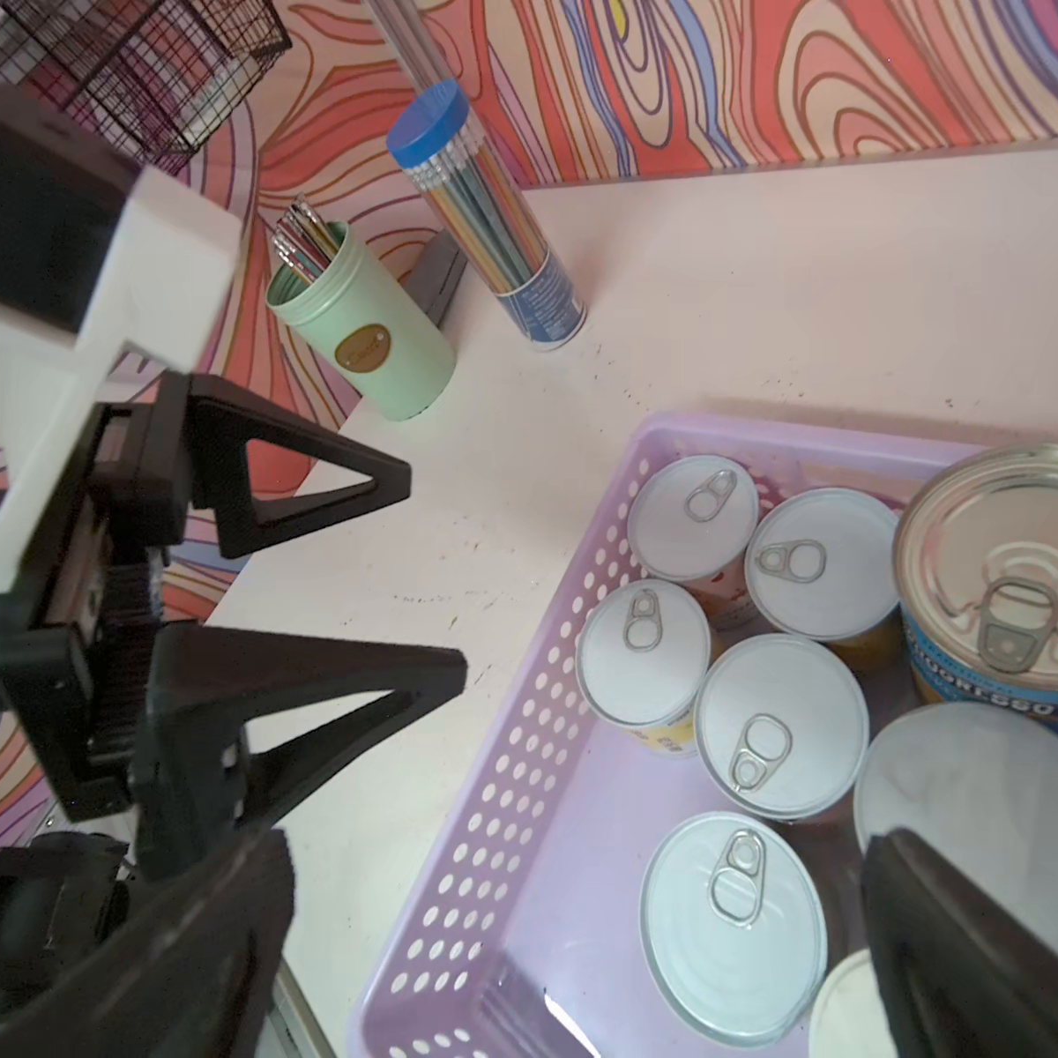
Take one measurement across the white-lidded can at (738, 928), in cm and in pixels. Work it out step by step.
True size ≈ 7.6 cm
Endpoints: (646, 953), (822, 907)
Apparent size = sqrt((822 - 646)^2 + (953 - 907)^2) = 182 px
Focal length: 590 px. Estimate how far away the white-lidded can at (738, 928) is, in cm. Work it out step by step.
Distance = focal length * true size / apparent size = 590 * 7.6 / 182 = 24.6 cm
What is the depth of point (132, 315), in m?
0.125
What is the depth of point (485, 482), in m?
0.537
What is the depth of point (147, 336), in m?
0.129
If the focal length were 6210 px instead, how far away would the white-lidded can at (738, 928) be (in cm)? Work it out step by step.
Distance = focal length * true size / apparent size = 6210 * 7.6 / 182 = 259.3 cm
